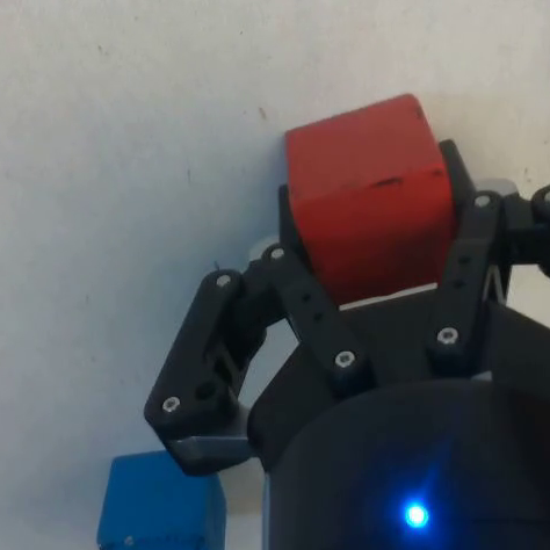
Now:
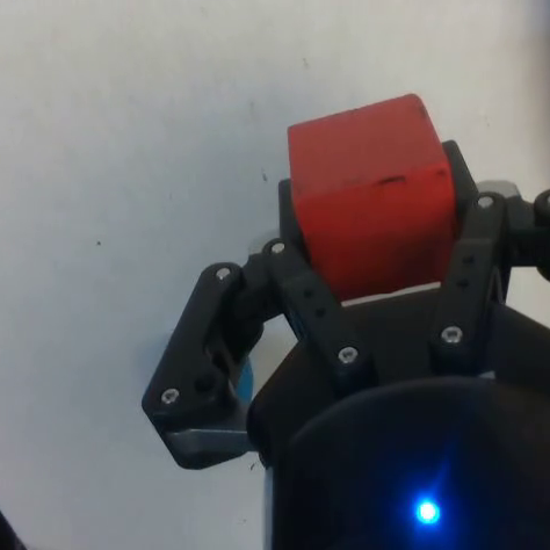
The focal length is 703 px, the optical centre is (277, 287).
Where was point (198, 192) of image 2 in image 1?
[127, 291]
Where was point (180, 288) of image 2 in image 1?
[117, 407]
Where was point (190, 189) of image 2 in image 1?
[115, 289]
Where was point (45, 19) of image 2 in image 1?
out of view
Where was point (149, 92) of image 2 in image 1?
[35, 166]
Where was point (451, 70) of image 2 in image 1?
[479, 108]
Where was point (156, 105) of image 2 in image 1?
[48, 183]
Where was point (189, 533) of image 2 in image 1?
out of view
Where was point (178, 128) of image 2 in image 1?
[85, 211]
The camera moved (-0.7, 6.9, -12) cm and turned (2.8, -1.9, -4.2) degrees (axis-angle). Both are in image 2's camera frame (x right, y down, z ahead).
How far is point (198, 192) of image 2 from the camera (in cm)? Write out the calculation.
Same point in image 1: (127, 291)
Lens distortion: small
Corrected for the turn = (127, 291) rotated by (-2.8, 1.9, 4.2) degrees = (150, 315)
Shift in y = 315 − 192 = 123 px
Pixels from centre = 315 − 287 = 28 px
Depth = (focal length × move down − pixels from centre × move ahead) ÷ shift = (703 × 6.9 − 28 × (-12)) ÷ 123 = (4850.7 − (-336)) ÷ 123 = 5186.7 ÷ 123 = 42.2 cm
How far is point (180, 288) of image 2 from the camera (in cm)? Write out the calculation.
Same point in image 1: (117, 407)
Lens distortion: small
Corrected for the turn = (117, 407) rotated by (-2.8, 1.9, 4.2) degrees = (130, 430)
Shift in y = 430 − 288 = 142 px
Pixels from centre = 430 − 287 = 143 px
Depth = (focal length × move down − pixels from centre × move ahead) ÷ shift = (703 × 6.9 − 143 × (-12)) ÷ 142 = (4850.7 − (-1716)) ÷ 142 = 6566.7 ÷ 142 = 46.2 cm
